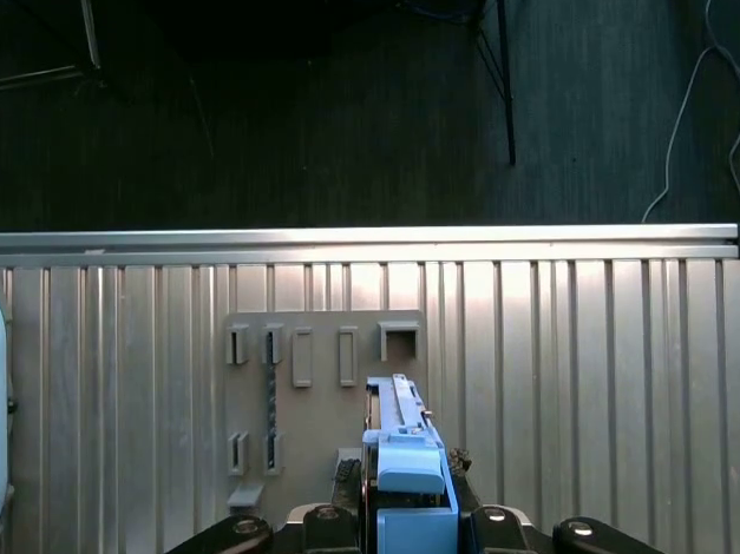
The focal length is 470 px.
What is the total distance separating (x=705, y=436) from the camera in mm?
486

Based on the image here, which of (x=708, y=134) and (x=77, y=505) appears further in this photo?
(x=708, y=134)

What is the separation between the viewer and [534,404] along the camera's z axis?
487mm

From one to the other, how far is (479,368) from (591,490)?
17.6 cm

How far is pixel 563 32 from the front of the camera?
1327 millimetres

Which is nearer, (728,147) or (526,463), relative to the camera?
(526,463)

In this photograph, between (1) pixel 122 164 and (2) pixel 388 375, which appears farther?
(1) pixel 122 164

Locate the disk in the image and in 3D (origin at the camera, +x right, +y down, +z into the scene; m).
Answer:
(408,472), at (0.010, 0.052, 0.124)

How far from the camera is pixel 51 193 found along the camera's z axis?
1.320 meters

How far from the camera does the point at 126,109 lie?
133.1 cm

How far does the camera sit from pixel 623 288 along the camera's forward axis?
49.2 centimetres

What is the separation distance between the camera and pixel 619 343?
0.489 m

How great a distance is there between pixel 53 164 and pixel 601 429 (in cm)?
150.0

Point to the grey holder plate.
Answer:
(314, 384)

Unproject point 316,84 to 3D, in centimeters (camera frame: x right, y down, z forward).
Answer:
(-15.0, -54.4, 132.1)

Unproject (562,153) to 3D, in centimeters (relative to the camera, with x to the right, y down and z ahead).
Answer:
(54.1, -34.6, 130.8)

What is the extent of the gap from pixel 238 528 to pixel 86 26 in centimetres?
150.8

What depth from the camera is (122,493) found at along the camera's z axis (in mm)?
482

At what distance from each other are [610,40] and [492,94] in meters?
0.379
